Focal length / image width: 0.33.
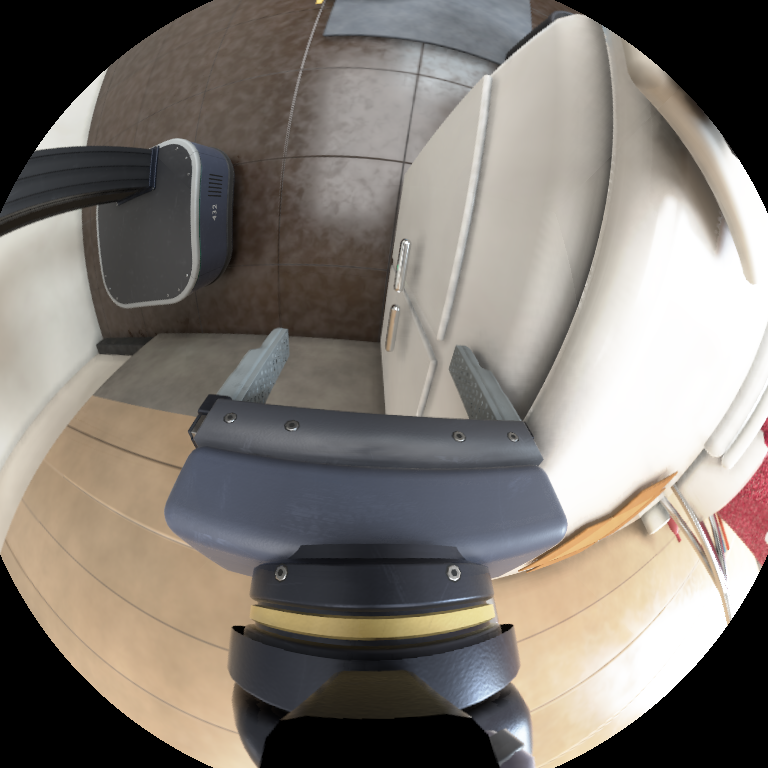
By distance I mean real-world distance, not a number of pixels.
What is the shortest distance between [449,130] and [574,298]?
10.10 inches

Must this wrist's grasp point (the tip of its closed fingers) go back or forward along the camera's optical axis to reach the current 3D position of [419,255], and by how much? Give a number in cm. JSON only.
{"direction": "forward", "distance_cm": 15.1}

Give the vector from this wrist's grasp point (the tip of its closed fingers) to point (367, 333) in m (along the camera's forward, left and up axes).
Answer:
(0.722, 0.050, 0.156)

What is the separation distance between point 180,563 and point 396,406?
1.517ft

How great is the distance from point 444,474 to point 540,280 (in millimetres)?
98

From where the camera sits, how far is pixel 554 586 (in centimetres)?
27.2

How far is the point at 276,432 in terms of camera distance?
0.067 metres

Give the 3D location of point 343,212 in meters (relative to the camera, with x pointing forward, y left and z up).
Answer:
(0.635, 0.122, 0.516)

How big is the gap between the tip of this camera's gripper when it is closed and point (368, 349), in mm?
702

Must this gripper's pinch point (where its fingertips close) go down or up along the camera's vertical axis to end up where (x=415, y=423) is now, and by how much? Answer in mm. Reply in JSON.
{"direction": "down", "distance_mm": 35}

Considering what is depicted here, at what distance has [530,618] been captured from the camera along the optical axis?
0.232 metres

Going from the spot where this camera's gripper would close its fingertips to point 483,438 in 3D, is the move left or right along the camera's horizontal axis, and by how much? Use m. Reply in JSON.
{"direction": "right", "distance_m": 0.040}

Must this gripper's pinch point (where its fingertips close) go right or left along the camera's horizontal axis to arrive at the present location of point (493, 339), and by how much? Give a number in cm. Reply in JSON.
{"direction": "right", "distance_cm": 7.2}

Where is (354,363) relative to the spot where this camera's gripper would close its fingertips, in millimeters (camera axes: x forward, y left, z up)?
(610, 83, 40)

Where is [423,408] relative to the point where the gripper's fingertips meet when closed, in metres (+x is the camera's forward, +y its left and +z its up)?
(0.110, -0.051, -0.049)

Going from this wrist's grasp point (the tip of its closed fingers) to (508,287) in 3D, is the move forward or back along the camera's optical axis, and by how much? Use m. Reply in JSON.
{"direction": "back", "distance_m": 0.042}

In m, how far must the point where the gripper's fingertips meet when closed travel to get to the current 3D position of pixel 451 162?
0.211

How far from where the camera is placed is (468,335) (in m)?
0.174

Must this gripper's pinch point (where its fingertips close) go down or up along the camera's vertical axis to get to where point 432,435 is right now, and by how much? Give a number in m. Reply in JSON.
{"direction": "down", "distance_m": 0.038}

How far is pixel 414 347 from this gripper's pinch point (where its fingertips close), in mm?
160
